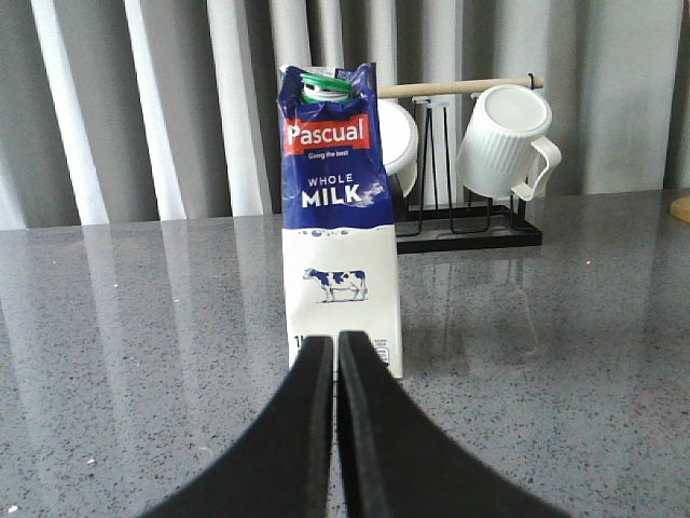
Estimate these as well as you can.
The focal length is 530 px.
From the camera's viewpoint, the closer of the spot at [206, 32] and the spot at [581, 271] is the spot at [581, 271].
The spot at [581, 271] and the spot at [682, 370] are 18 centimetres apart.
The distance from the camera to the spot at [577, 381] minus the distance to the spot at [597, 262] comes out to -19 centimetres.
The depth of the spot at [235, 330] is 43 centimetres.
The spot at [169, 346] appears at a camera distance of 41 centimetres.
